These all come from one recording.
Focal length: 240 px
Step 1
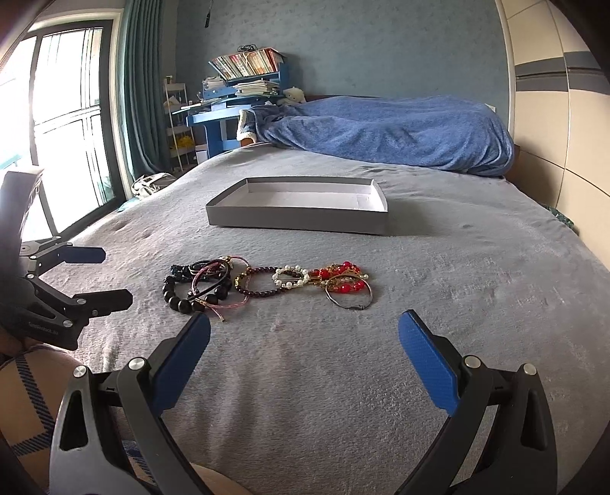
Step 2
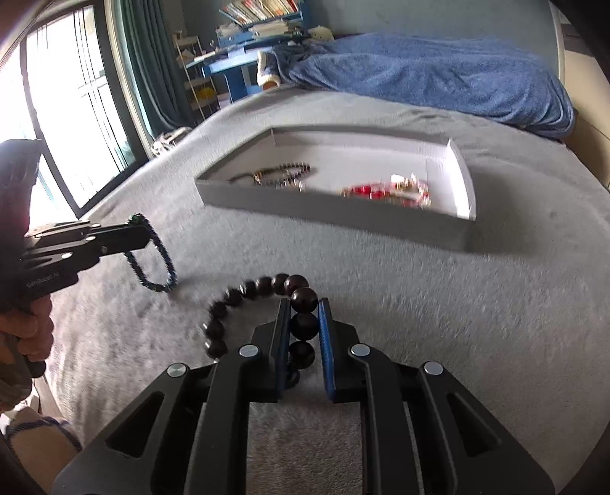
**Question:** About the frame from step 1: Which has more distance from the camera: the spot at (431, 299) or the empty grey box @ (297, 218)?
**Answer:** The empty grey box @ (297, 218).

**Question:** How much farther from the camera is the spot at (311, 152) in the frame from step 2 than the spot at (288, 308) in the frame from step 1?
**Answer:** 114 millimeters.

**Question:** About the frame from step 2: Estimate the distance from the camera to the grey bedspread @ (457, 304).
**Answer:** 137 millimeters.

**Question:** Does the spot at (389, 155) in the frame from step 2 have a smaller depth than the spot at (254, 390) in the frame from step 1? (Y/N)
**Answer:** N.

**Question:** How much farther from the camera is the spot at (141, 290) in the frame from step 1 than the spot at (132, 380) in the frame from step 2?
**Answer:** 118 millimeters.

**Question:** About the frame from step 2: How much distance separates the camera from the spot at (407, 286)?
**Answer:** 156 millimeters.

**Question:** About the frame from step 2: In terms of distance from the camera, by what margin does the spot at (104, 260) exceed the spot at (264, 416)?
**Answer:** 124 millimeters.

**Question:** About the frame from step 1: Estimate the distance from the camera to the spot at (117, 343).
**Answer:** 163 millimeters.

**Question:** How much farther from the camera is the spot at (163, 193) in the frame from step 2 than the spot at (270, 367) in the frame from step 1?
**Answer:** 167 millimeters.

